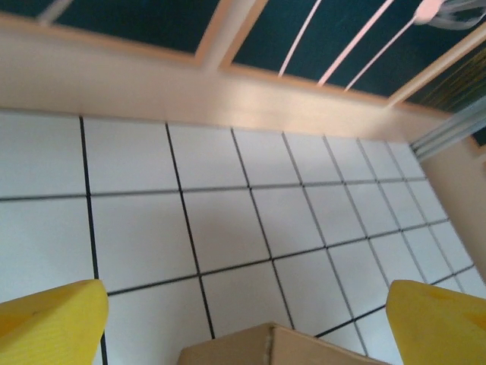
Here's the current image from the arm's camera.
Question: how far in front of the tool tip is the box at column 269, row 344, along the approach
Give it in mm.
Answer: 42 mm

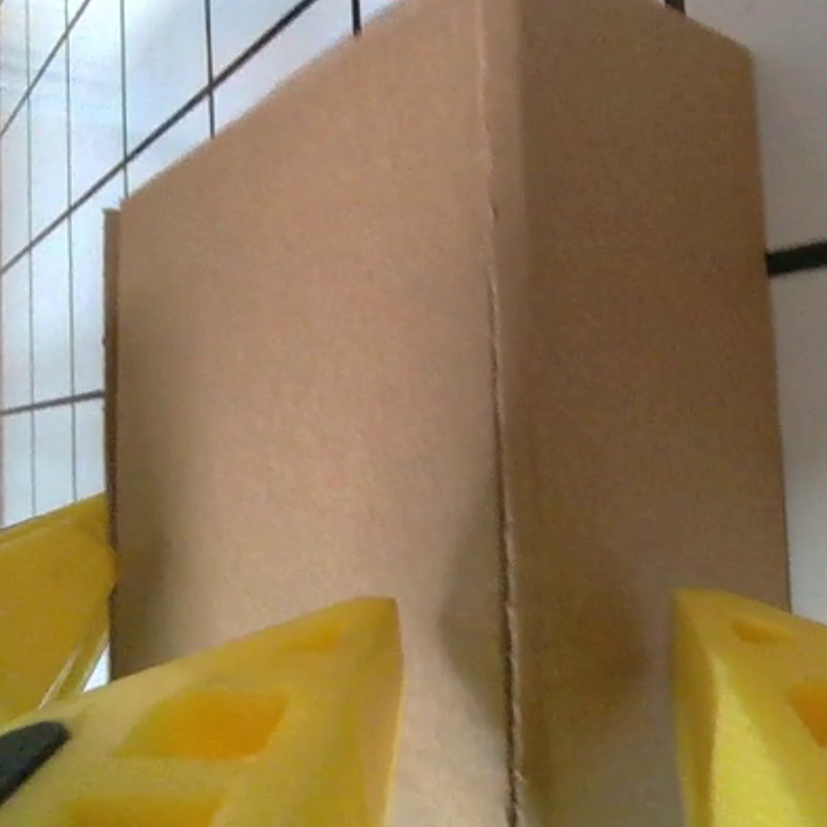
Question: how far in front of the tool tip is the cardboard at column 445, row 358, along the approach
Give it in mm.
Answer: 22 mm

